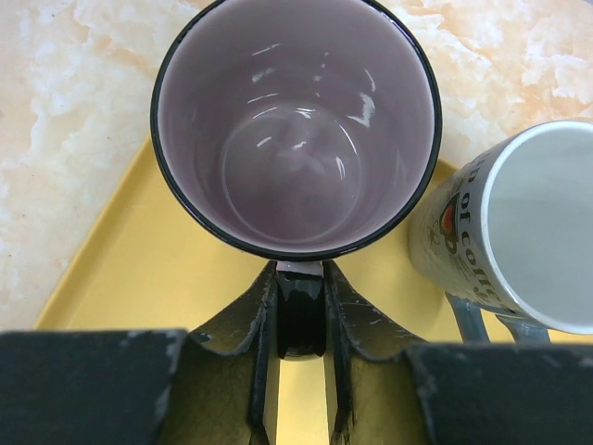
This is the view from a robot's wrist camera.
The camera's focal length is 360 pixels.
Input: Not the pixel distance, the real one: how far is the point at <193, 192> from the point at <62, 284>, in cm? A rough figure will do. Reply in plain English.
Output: The direct distance between the point at <193, 192> and the point at <62, 284> works out to 11 cm.
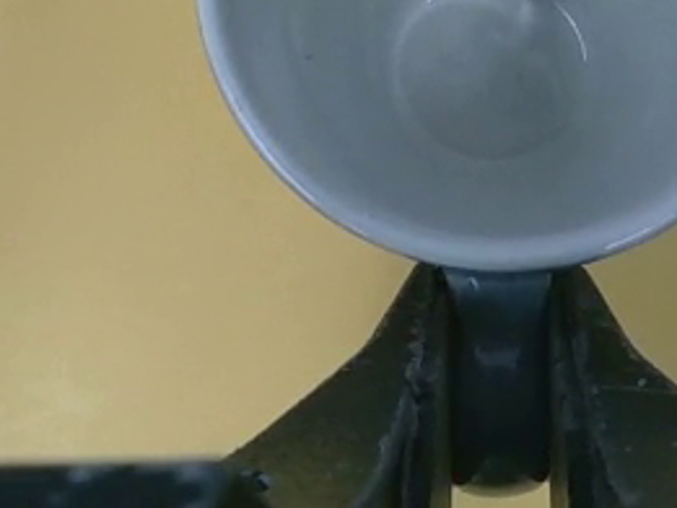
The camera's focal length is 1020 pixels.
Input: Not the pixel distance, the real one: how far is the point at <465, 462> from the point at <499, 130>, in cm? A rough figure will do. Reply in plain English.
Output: The direct distance between the point at <465, 462> and the point at <499, 130> works out to 6 cm.
